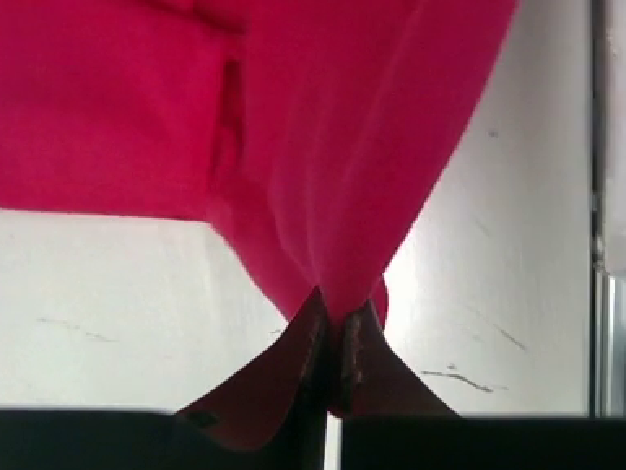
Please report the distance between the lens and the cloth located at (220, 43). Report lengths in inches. About 12.2 inches
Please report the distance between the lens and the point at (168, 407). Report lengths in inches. About 15.1 inches
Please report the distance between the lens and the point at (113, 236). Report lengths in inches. About 13.9 inches
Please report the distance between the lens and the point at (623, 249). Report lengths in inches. About 12.4 inches
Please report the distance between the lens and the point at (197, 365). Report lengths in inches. About 14.7 inches
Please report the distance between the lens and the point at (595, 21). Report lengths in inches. About 11.3 inches
